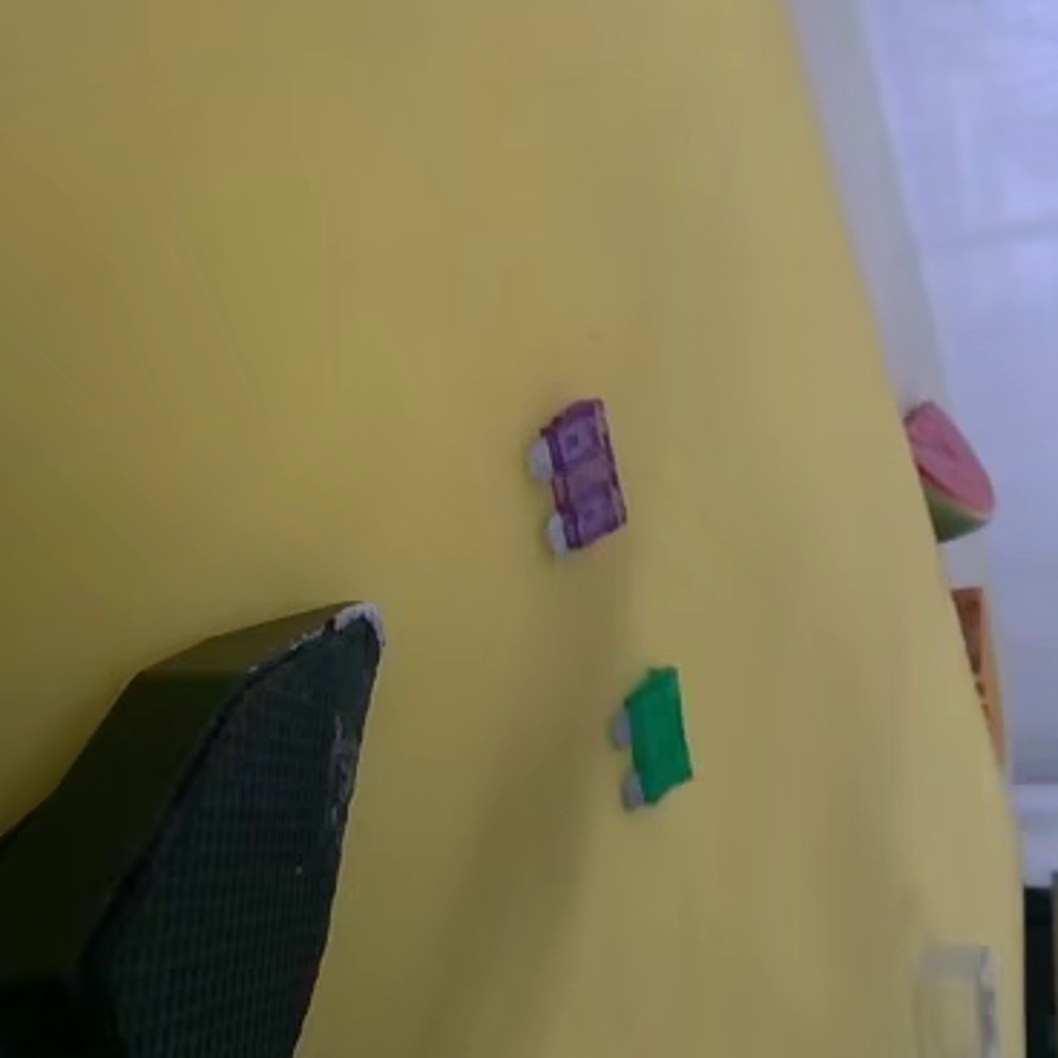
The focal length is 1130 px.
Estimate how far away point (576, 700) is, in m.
0.155
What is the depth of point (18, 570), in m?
0.074
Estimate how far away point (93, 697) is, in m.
0.079
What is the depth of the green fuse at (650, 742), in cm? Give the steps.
True size ≈ 1.9 cm
Edges: (641, 679), (660, 801)
Apparent size = √((660 - 641)² + (801 - 679)²) = 123 px
Distance = focal length × true size / apparent size = 1130 × 1.9 / 123 = 17.5 cm
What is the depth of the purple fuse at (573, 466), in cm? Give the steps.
True size ≈ 1.8 cm
Edges: (561, 412), (590, 541)
Apparent size = √((590 - 561)² + (541 - 412)²) = 132 px
Distance = focal length × true size / apparent size = 1130 × 1.8 / 132 = 15.4 cm
